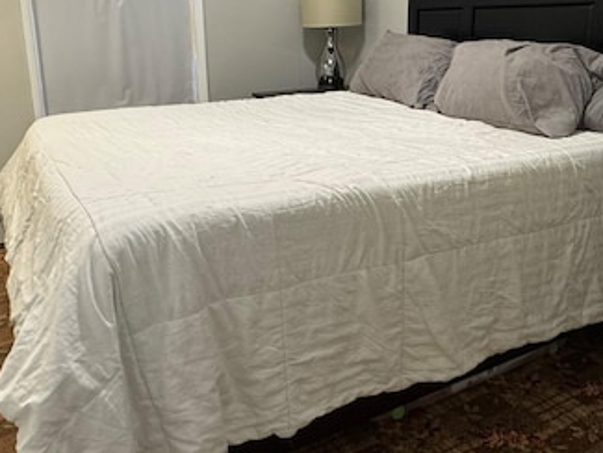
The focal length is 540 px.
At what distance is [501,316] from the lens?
161 centimetres

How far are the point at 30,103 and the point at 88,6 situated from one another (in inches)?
25.9

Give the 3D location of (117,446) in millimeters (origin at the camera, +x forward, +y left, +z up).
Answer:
(1066, 342, -400)

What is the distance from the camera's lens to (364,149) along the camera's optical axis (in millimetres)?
1729

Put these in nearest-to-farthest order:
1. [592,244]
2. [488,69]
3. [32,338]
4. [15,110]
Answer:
[32,338] < [592,244] < [488,69] < [15,110]

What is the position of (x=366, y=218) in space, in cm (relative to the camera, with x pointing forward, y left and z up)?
(132, -16, 3)

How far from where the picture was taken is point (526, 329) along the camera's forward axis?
1.67 meters

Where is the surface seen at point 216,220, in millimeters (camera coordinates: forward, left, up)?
(1158, 182, 19)

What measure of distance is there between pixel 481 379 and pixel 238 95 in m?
2.46

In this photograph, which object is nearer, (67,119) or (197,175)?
(197,175)

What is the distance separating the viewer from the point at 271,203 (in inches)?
48.1

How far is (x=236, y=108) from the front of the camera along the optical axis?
262 centimetres

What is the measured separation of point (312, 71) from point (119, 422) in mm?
3241

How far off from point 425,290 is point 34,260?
1.00 m

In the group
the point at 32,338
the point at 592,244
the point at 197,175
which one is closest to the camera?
the point at 32,338

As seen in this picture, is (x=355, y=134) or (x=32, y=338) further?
(x=355, y=134)

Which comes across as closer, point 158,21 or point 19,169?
point 19,169

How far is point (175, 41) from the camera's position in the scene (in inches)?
133

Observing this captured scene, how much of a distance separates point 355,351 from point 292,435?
0.24 meters

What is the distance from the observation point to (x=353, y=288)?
4.41 feet

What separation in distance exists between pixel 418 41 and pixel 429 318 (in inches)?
71.4

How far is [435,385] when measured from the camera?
165cm

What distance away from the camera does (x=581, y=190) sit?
167 centimetres
